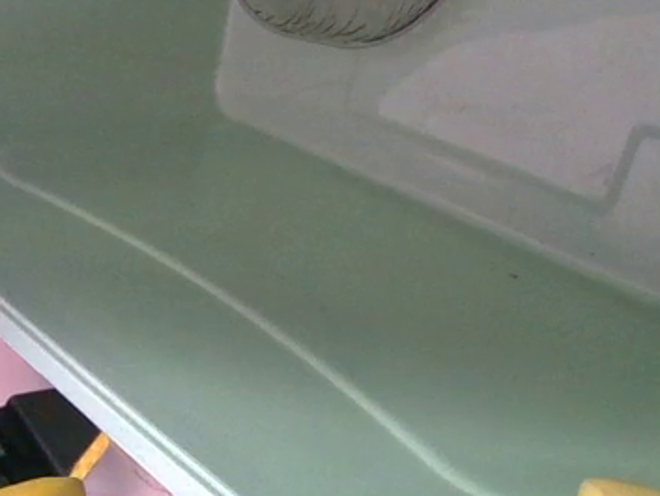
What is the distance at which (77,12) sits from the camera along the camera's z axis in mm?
326

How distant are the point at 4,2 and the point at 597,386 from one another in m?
0.270

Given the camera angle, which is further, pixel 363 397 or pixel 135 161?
pixel 135 161

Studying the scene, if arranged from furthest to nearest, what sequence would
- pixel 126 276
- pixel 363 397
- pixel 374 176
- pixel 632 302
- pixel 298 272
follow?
pixel 374 176, pixel 632 302, pixel 298 272, pixel 126 276, pixel 363 397

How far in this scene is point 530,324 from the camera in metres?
0.238

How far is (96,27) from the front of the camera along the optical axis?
1.100 ft

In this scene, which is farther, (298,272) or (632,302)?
(632,302)

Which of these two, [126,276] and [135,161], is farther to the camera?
[135,161]

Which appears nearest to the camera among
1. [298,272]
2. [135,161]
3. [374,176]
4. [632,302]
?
[298,272]

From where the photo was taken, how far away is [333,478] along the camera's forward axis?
153mm

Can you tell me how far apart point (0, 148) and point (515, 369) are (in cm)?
21.1

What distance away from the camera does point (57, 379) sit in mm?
181

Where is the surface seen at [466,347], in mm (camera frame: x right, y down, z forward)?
(40, 29, 216)

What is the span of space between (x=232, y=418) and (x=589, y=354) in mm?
119

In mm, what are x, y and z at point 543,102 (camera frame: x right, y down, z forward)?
(84, -58, 291)

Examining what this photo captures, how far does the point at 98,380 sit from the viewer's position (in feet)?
0.561

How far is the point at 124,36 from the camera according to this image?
0.348m

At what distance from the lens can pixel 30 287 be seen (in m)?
0.202

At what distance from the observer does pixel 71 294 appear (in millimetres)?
202

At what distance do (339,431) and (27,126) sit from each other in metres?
0.216

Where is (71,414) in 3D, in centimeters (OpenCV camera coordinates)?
(-15.4, 9.9, 43.4)

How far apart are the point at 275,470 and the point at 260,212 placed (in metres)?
0.144

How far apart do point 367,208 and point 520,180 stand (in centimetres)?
6.4
